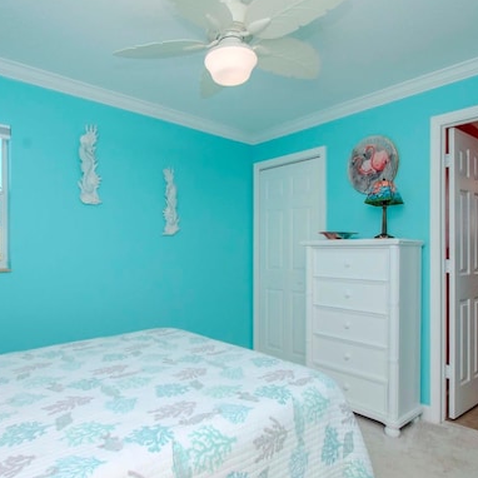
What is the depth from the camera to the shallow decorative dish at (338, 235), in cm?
285.0
